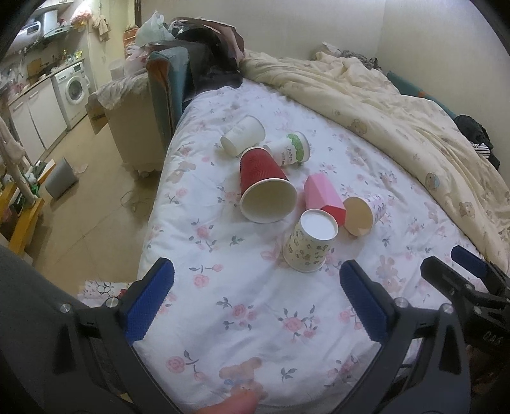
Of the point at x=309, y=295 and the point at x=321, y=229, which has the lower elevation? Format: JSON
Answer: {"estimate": "point at x=309, y=295"}
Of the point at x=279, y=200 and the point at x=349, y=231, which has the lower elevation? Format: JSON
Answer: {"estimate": "point at x=349, y=231"}
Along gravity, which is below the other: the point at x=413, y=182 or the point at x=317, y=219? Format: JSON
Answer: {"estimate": "point at x=413, y=182"}
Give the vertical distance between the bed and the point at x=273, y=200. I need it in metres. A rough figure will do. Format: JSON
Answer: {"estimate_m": 0.04}
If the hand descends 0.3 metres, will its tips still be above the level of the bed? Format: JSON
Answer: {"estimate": false}
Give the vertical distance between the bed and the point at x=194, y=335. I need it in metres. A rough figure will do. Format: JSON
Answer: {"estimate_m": 0.02}
